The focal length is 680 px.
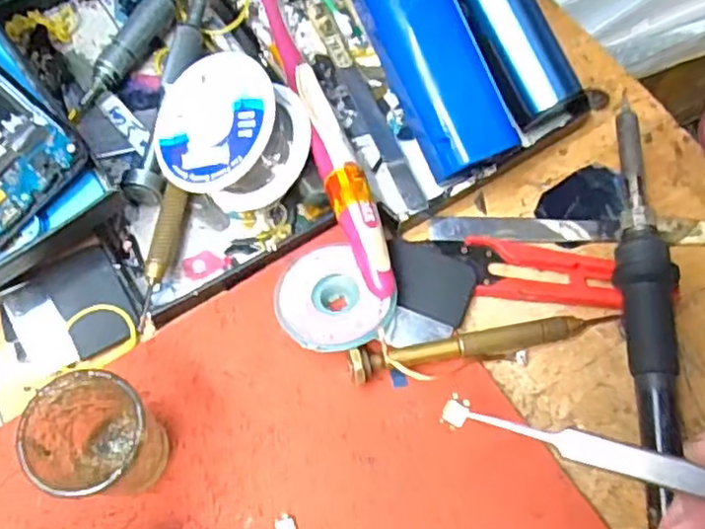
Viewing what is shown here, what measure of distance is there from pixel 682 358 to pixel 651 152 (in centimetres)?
9.2

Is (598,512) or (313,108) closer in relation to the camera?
(598,512)

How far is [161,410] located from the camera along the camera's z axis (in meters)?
0.251

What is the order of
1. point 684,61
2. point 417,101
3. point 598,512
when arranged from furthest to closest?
1. point 684,61
2. point 417,101
3. point 598,512

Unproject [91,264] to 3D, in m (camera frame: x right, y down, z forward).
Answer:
(-0.102, 0.000, 0.267)

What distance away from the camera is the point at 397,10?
0.862 feet

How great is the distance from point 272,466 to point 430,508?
0.189 ft

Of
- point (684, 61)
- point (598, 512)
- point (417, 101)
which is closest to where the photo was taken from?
point (598, 512)

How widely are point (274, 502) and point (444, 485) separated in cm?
6.0

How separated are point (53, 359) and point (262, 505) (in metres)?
0.098

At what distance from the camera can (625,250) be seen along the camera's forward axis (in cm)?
25.9

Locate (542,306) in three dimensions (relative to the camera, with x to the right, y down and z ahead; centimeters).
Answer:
(7.6, 1.7, 27.1)

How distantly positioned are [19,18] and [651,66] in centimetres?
35.0

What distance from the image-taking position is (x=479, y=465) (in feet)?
0.798

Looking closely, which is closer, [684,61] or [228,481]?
[228,481]

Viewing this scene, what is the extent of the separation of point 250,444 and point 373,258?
0.265ft

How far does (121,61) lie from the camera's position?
0.296 metres

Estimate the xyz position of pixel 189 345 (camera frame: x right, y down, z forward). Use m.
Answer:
(-0.062, 0.031, 0.262)

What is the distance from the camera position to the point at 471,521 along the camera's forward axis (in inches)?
9.32

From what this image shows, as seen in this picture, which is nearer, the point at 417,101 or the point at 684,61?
the point at 417,101

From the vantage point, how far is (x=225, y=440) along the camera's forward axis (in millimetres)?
248

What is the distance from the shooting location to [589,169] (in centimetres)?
29.4

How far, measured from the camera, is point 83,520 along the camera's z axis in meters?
0.236
